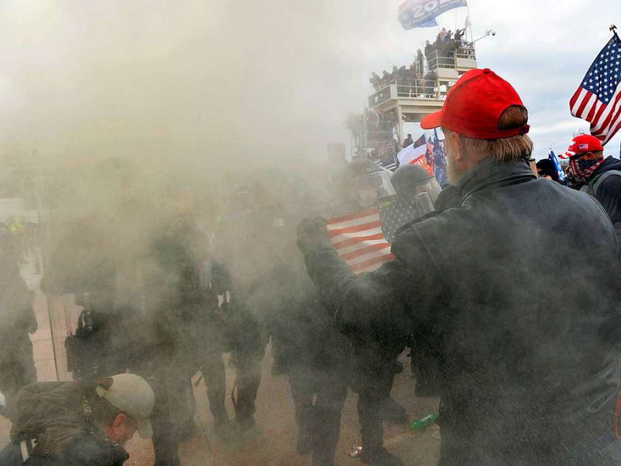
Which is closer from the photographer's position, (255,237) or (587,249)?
(587,249)

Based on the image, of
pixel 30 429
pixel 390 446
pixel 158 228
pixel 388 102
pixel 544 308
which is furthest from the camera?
pixel 390 446

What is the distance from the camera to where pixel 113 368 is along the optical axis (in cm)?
209

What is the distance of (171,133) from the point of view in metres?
1.60

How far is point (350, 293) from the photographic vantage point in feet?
3.67

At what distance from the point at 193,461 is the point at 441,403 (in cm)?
179

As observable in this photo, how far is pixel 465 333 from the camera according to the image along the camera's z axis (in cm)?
111

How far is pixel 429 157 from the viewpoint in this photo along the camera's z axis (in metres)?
6.43

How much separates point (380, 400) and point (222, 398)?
1.02m

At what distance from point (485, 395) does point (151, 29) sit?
1566 mm

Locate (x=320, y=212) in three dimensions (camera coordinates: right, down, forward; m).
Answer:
(0.06, -0.12, 2.40)

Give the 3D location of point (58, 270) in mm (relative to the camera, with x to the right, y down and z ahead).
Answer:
(-1110, 163, 1815)

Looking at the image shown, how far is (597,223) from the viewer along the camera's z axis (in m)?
1.06

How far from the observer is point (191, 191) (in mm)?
1781

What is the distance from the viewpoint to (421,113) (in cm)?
217

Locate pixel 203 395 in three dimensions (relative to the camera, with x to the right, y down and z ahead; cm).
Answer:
(-70, 107, 271)

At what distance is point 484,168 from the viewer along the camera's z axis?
1.07m

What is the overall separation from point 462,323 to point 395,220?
1233 mm

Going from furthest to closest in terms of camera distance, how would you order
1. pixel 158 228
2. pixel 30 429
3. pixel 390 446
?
1. pixel 390 446
2. pixel 158 228
3. pixel 30 429

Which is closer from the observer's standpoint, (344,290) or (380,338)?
(344,290)

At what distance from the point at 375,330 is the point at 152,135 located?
1093 mm

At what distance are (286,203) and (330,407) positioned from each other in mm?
1268

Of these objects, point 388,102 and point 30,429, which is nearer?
point 30,429
